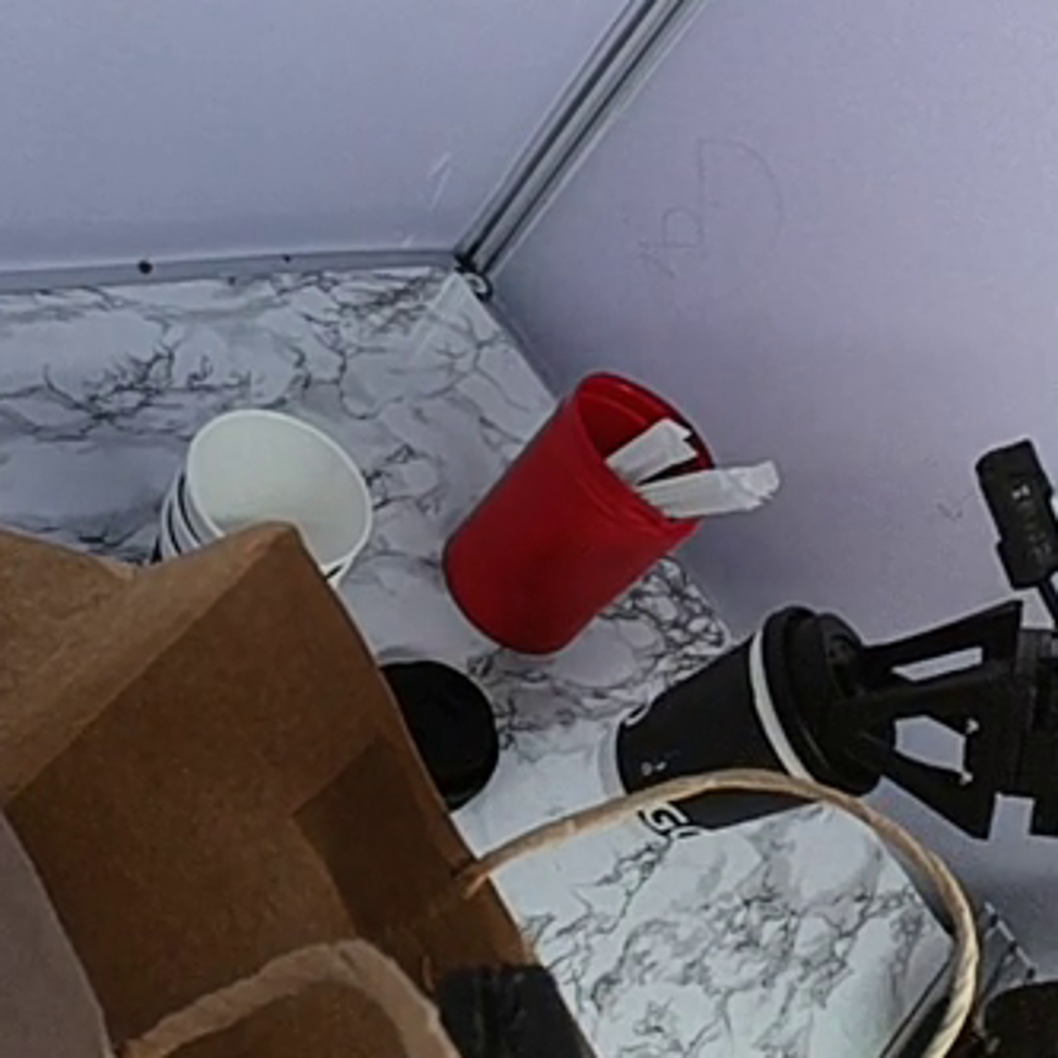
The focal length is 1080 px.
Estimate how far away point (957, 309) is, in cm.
71.6
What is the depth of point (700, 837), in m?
0.65
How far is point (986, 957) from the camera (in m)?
0.70
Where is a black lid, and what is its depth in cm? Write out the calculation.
Position in the image: (449, 716)
Edge pixels: (425, 662), (480, 790)
Size in the image = √((480 - 425)² + (790 - 662)²) = 139 px
True size ≈ 7.8 cm
Distance = focal length · true size / size in the image = 1080 · 7.8 / 139 = 60.6 cm
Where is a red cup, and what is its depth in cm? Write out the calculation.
Position in the image: (563, 532)
Edge pixels: (518, 461), (637, 580)
Size in the image = √((637 - 518)² + (580 - 461)²) = 168 px
True size ≈ 10.0 cm
Distance = focal length · true size / size in the image = 1080 · 10.0 / 168 = 64.3 cm
